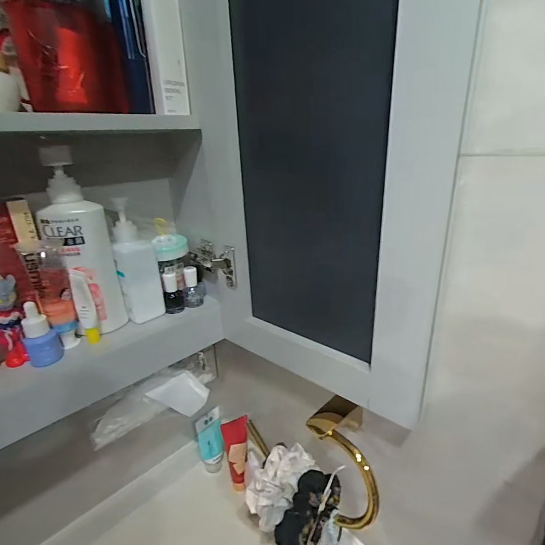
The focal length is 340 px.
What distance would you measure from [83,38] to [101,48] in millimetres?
20

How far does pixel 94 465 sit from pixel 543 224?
2.324ft

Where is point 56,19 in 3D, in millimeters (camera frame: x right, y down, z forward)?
(-228, -268, 355)

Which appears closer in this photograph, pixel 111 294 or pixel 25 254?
pixel 25 254

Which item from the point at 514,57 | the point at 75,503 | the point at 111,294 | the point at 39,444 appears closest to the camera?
the point at 514,57

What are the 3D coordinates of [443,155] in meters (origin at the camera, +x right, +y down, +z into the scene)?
(0.138, -0.095, 0.271)

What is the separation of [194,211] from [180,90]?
0.157 meters

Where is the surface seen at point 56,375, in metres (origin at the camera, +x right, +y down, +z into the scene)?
(-0.238, 0.114, 0.371)

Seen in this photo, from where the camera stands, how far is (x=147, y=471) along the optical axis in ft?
2.121

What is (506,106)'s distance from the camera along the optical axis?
0.799 feet

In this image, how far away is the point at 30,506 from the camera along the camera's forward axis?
517 millimetres

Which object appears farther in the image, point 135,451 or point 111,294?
point 135,451

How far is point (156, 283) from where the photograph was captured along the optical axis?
1.574 feet

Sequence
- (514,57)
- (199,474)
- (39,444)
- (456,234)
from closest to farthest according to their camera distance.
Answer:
(514,57), (456,234), (39,444), (199,474)

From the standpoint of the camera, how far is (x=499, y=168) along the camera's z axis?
25.7 centimetres

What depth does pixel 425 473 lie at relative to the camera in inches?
16.36

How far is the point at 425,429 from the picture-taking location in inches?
14.70

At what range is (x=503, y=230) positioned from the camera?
0.267 metres

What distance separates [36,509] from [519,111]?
783mm

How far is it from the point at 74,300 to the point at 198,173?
0.749ft

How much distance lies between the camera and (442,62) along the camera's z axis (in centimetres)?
25.1

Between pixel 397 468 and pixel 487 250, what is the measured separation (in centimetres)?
31.4

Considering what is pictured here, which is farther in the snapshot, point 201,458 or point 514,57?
point 201,458
